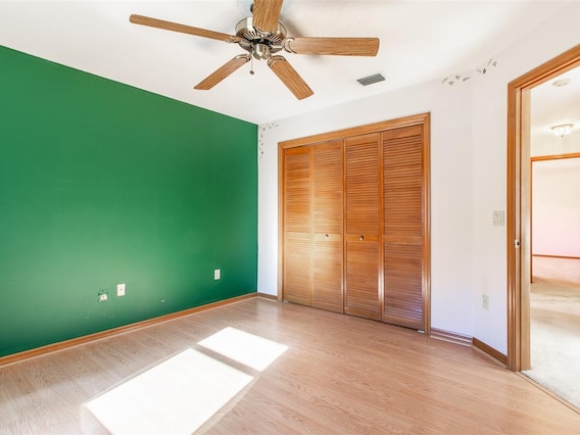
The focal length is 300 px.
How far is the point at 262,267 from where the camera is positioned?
13.9ft

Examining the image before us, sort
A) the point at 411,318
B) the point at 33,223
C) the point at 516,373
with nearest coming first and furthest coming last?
1. the point at 516,373
2. the point at 33,223
3. the point at 411,318

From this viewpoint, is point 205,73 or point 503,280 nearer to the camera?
point 503,280

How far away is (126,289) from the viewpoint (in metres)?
2.95

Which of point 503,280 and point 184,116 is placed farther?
point 184,116

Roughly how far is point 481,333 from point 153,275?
10.2 feet

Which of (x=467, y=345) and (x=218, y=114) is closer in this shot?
(x=467, y=345)

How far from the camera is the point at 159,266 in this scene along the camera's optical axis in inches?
126

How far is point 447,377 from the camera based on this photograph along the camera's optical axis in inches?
80.1

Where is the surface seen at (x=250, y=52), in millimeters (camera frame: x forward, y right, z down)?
(2031, -261, -1113)

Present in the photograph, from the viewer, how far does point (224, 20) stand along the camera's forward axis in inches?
78.4

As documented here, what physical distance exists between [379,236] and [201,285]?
2126 mm

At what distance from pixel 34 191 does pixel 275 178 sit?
2476 millimetres

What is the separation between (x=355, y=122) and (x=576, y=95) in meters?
2.44

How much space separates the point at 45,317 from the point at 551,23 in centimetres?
424

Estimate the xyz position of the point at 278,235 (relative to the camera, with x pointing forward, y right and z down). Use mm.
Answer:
(4064, -151, 242)

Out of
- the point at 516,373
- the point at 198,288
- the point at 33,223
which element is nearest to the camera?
the point at 516,373

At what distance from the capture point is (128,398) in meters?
1.87

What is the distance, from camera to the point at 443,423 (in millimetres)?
1573

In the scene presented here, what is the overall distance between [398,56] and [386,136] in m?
0.85

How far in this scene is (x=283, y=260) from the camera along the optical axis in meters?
4.03

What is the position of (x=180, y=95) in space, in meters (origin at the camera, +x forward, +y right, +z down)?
(3.24, -1.16, -1.30)

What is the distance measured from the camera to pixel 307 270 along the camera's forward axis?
379 centimetres
